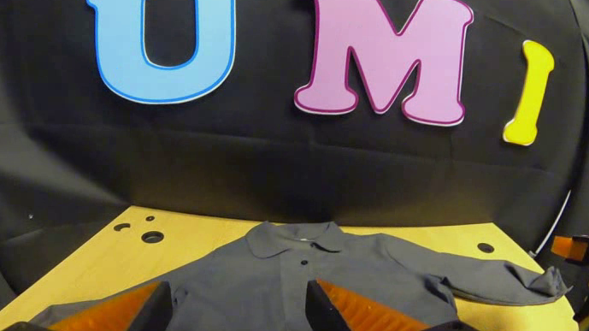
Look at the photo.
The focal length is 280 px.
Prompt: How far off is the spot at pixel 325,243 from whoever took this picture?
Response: 55.5 cm.

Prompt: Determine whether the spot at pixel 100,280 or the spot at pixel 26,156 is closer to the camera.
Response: The spot at pixel 100,280.

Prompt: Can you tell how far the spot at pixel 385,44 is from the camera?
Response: 42.8 cm.

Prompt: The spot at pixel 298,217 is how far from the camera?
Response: 64.2 cm.

